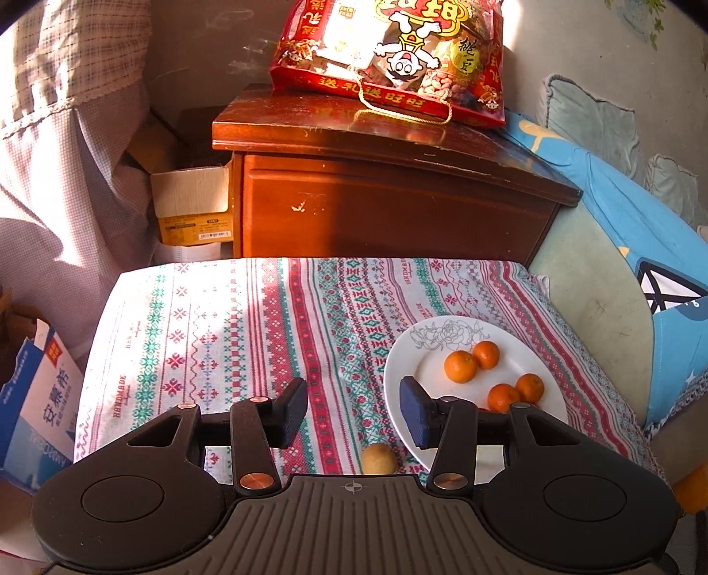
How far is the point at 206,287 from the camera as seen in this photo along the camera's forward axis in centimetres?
32.8

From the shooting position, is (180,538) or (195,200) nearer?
(180,538)

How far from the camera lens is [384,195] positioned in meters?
0.37

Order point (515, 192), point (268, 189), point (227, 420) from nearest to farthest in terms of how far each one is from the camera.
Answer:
1. point (227, 420)
2. point (268, 189)
3. point (515, 192)

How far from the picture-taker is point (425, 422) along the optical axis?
98 mm

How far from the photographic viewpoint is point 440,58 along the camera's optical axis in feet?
1.32

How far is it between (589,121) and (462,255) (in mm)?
515

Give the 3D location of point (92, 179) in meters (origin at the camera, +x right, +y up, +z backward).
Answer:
(-0.350, 0.167, -0.311)

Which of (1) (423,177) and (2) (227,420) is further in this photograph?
(1) (423,177)

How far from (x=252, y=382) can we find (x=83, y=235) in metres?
0.34

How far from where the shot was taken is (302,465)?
229 millimetres

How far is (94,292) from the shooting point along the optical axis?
394 millimetres

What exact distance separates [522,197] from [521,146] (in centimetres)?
20.1

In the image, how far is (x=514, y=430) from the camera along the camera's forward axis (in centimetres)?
7.8

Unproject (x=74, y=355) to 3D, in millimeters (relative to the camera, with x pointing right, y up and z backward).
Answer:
(-484, -86, -412)

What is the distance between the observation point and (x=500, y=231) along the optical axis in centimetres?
43.7

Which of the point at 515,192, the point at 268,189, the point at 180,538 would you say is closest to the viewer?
the point at 180,538

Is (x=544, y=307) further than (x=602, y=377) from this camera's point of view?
Yes

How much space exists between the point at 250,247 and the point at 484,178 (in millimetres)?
293

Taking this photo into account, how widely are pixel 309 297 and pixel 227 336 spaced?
9.9cm

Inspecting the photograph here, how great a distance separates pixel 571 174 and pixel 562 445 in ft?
1.67

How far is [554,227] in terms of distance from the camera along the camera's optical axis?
0.46 m

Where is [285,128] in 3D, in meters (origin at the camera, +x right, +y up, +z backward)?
(-0.067, 0.167, -0.276)
